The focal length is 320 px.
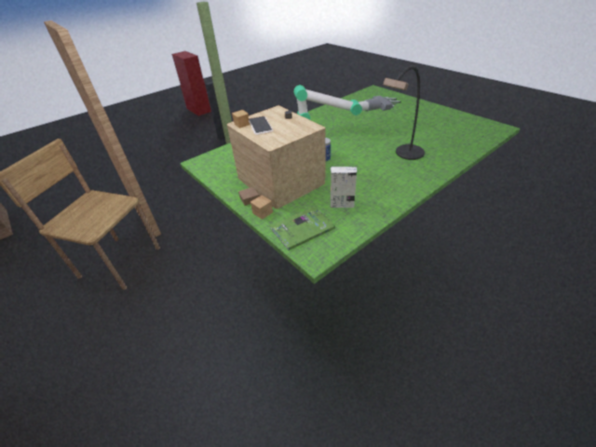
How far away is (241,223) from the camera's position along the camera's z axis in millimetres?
2613

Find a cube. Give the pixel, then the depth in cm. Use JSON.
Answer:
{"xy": [262, 207], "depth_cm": 130.3}

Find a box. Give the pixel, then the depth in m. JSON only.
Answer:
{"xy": [248, 196], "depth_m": 1.403}

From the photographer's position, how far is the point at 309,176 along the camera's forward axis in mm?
1408

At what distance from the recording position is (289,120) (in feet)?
4.553

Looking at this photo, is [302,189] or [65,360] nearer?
[302,189]

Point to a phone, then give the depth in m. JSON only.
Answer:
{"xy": [260, 125], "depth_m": 1.349}

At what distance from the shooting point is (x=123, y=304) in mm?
2081

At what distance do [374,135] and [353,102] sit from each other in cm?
26.0

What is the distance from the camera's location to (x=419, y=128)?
1871 millimetres

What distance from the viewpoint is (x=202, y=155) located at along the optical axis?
1.757m

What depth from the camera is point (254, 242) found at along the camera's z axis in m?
2.438

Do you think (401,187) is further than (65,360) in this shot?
No

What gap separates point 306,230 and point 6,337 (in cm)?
201.9

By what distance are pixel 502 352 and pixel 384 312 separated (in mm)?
629

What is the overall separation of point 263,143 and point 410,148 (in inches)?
31.90

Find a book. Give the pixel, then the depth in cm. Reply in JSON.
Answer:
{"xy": [302, 227], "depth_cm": 126.5}

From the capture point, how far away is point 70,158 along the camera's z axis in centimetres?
205.4

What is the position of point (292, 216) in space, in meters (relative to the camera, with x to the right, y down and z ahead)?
(-0.021, -0.028, 1.318)

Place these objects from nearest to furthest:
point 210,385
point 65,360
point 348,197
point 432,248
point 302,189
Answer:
1. point 348,197
2. point 302,189
3. point 210,385
4. point 65,360
5. point 432,248

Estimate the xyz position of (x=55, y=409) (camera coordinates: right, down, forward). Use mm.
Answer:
(-1214, 930, 1625)
